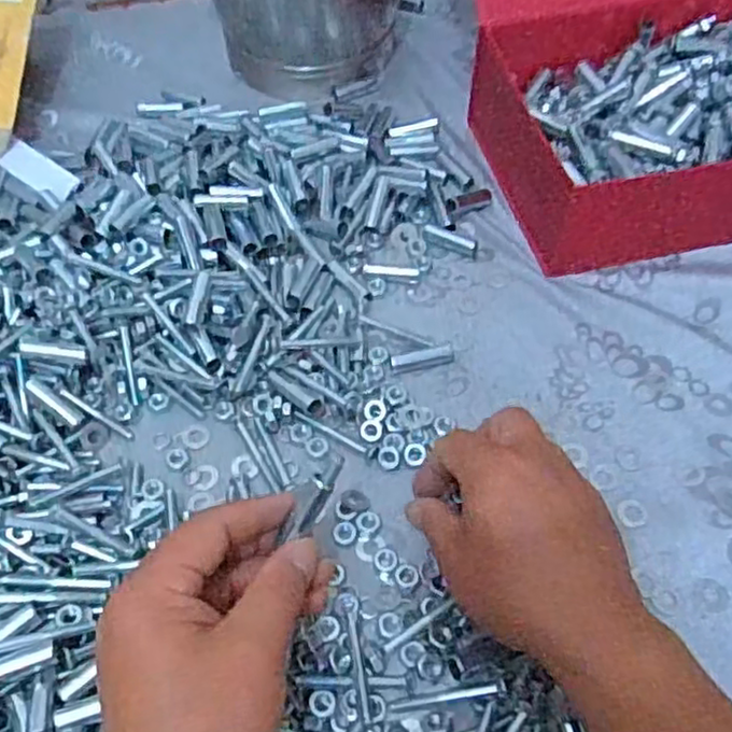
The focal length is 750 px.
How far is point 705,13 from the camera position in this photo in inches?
23.57

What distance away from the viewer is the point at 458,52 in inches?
26.83

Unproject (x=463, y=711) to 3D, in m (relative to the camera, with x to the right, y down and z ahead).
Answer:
(0.045, 0.165, 0.351)

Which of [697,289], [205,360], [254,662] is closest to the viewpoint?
[254,662]

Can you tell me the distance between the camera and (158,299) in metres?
0.466

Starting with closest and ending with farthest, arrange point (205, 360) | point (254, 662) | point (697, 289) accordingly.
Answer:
1. point (254, 662)
2. point (205, 360)
3. point (697, 289)

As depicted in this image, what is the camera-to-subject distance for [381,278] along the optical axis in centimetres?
51.2

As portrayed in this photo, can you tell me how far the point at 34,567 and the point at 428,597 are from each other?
0.659 feet

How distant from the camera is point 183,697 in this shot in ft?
0.844

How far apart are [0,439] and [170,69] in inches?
15.47

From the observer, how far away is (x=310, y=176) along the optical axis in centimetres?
54.9

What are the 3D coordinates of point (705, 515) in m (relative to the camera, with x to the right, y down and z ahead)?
(0.182, 0.082, 0.413)

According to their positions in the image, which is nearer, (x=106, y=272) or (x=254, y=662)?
(x=254, y=662)

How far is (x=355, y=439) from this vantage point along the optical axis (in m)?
0.434

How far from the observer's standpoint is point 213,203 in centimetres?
51.6

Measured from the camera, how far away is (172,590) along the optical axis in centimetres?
27.2

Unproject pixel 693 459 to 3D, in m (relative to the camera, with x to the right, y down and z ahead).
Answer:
(0.184, 0.054, 0.433)

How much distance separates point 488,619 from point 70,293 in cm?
31.7

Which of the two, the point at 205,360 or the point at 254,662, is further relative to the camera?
the point at 205,360

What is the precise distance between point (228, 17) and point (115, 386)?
33.3cm

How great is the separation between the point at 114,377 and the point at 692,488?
13.57 inches

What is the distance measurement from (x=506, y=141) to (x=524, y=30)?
7.8 cm
